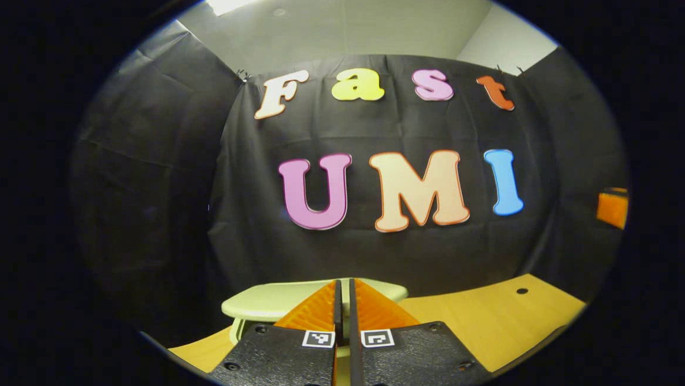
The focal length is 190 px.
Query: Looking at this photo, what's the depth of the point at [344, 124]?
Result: 27.2 inches
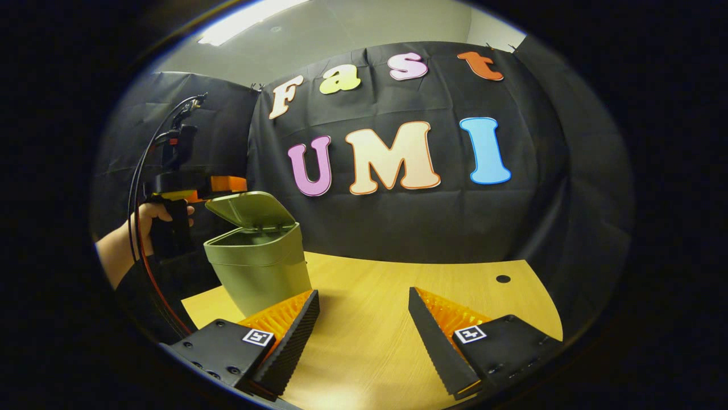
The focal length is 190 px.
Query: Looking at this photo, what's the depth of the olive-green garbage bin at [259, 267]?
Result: 11.5 inches
